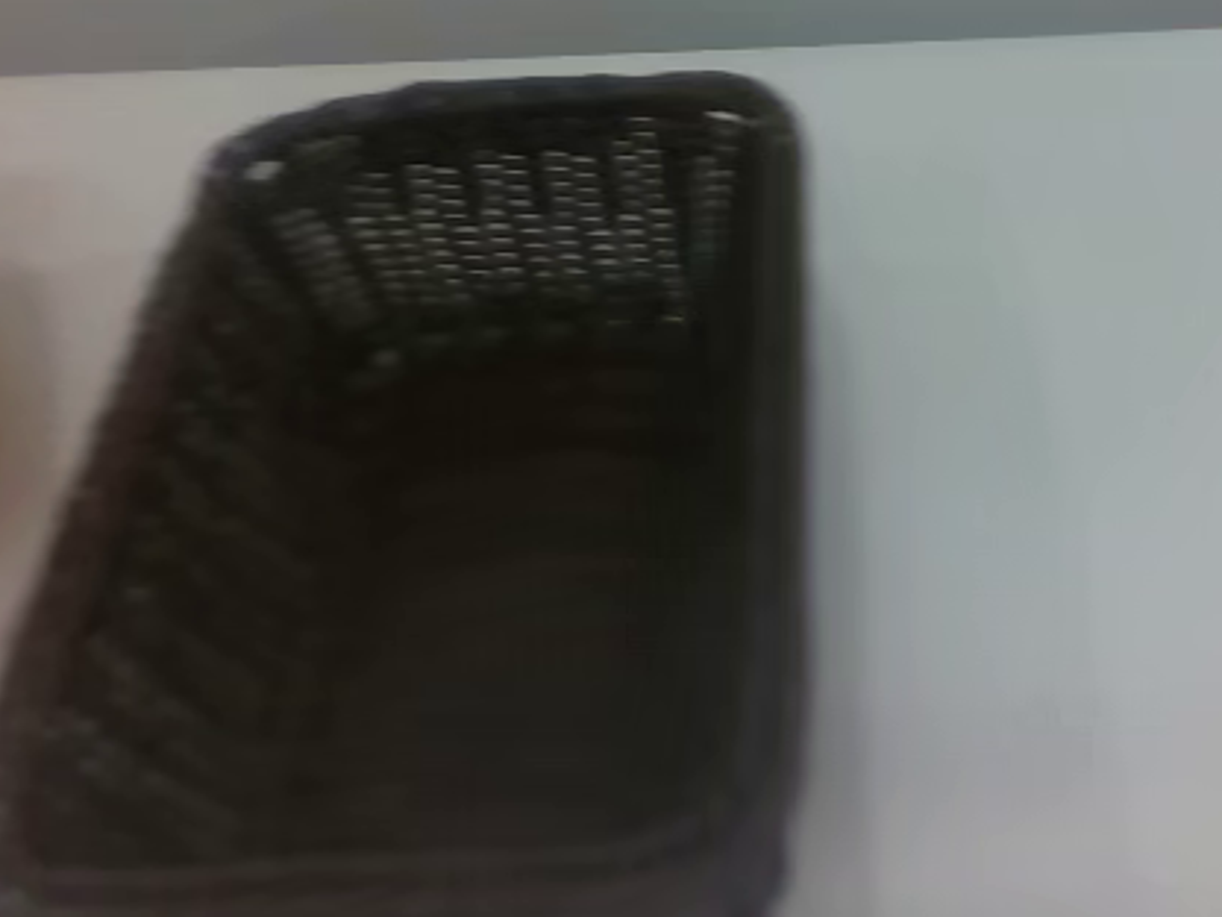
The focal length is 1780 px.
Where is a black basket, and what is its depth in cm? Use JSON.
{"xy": [406, 653], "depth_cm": 54.5}
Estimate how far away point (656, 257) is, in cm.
62.9
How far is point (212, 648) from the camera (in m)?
0.513
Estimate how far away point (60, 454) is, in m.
0.631
